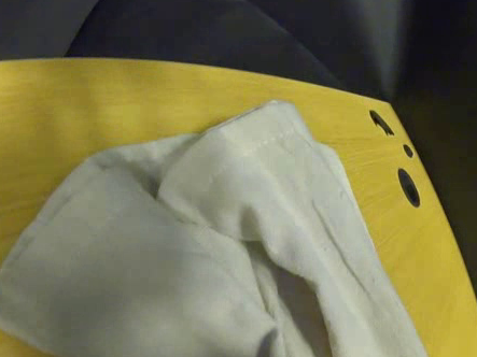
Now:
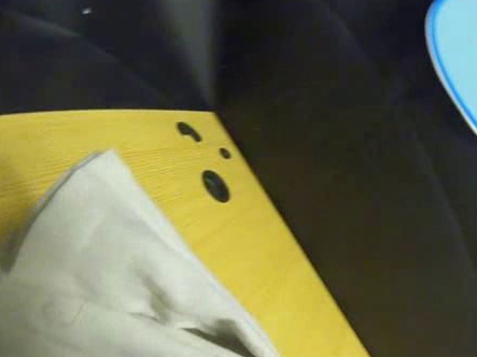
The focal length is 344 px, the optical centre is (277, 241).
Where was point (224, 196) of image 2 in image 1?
[416, 200]
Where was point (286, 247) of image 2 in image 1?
[457, 262]
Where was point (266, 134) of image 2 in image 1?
[454, 138]
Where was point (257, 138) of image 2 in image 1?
[440, 140]
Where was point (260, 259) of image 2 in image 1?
[443, 275]
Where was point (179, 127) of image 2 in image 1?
[371, 115]
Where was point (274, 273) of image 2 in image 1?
[452, 291]
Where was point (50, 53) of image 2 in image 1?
[210, 13]
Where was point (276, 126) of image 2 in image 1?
[468, 130]
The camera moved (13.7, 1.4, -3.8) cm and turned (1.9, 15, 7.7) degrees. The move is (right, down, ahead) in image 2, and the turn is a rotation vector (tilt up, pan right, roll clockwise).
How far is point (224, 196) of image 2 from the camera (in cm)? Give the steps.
In image 1: (416, 200)
Lens distortion: too large to triangulate
Depth ≈ 50.1 cm
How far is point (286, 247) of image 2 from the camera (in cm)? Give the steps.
In image 1: (457, 262)
Lens distortion: too large to triangulate
Depth ≈ 59.5 cm
